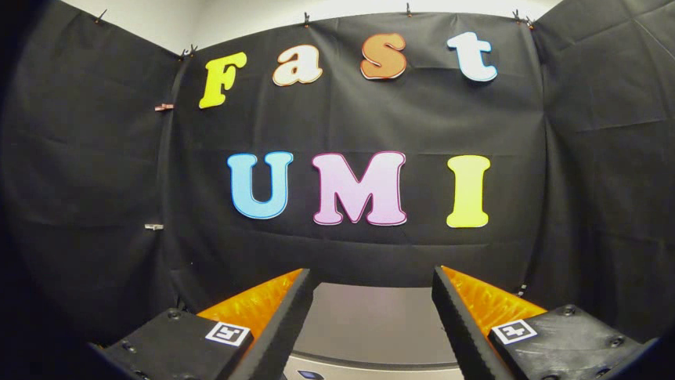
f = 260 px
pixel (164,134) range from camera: 119.4cm
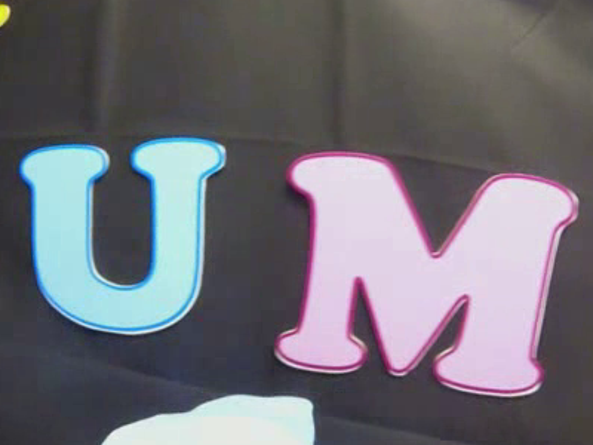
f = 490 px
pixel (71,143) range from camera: 66.6cm
